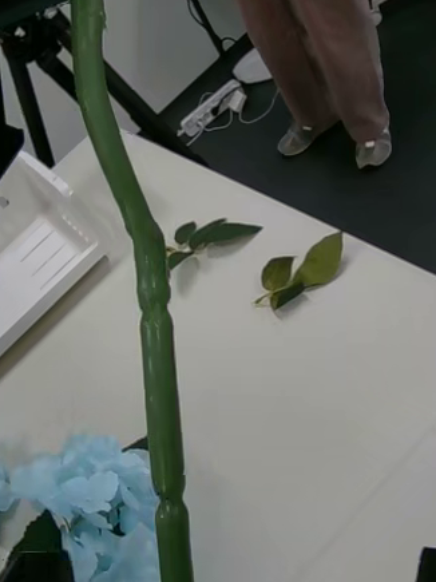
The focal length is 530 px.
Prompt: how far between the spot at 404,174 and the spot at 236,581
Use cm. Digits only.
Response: 150.3

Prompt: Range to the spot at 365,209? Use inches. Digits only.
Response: 65.3

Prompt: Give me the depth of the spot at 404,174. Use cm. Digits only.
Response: 166.0

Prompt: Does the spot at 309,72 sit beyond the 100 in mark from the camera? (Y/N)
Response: N

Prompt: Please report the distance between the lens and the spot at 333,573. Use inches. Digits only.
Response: 14.9

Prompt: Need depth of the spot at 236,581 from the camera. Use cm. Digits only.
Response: 41.0

